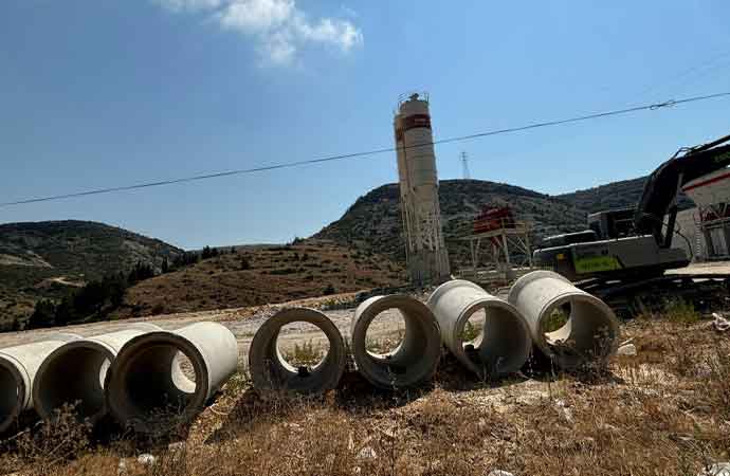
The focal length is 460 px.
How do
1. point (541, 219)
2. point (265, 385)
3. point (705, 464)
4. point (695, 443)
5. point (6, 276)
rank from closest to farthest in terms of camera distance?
point (705, 464) < point (695, 443) < point (265, 385) < point (6, 276) < point (541, 219)

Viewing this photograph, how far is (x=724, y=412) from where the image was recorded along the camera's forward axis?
16.0ft

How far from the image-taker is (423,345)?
8273 millimetres

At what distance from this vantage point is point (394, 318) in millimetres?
15875

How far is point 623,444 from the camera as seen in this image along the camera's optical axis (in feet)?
13.9

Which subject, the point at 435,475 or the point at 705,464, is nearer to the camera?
the point at 705,464

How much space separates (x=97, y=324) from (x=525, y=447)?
82.1 feet

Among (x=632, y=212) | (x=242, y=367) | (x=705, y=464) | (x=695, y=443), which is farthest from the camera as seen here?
(x=632, y=212)

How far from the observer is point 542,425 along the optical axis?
510 centimetres

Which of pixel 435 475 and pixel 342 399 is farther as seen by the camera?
pixel 342 399

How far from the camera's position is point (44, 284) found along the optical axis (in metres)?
61.8

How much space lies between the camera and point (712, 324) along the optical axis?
8758mm

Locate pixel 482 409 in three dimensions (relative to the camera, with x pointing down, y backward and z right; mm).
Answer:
(2191, -5805, 1503)

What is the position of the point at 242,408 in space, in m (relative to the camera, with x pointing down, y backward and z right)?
(2.52, -6.71, -1.80)

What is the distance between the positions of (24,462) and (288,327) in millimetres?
11258

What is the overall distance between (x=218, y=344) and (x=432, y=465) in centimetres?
401

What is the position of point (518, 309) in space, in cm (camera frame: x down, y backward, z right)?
(125, -799, 270)

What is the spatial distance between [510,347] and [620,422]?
10.00 ft

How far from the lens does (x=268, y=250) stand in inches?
2387

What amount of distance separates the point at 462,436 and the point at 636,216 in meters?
10.1

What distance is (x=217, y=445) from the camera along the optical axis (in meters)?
5.43

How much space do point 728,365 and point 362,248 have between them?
6707 centimetres

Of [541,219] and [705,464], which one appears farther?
[541,219]
